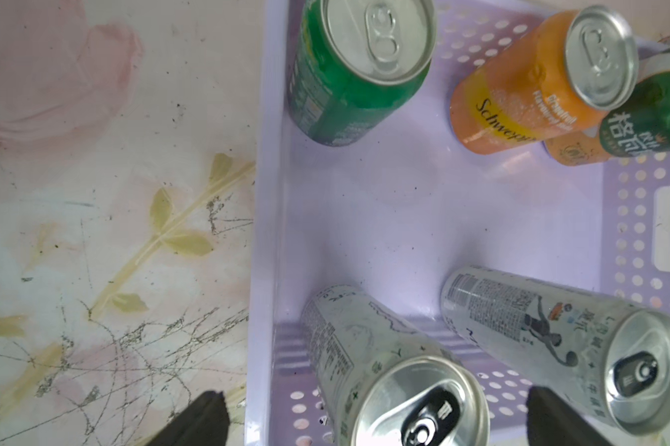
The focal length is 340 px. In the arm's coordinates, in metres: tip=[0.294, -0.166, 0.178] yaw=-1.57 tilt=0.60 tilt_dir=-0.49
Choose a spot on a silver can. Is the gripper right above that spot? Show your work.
Silver can: at (421, 435)
Going straight down, the gripper lands at: (348, 366)
Gap right in the picture ≈ 0.022 m
Gap up in the picture ≈ -0.019 m
Picture right, in the arm's axes = (cos(yaw), sin(yaw)) = (cos(-1.57), sin(-1.57)) = (0.001, -1.000)
Picture up, in the arm's axes = (-sin(yaw), cos(yaw)) = (1.000, 0.001)
Move = gap right * picture right + gap up * picture up = 0.022 * (0.001, -1.000) + (-0.019) * (1.000, 0.001) = (-0.019, -0.022) m
New position = tip + move = (0.294, -0.166) + (-0.019, -0.022) = (0.275, -0.188) m
Distance to move = sqrt((-0.019)^2 + (-0.022)^2) = 0.029 m
Lined up (within 0.02 m)? 0.029 >= 0.02, so no
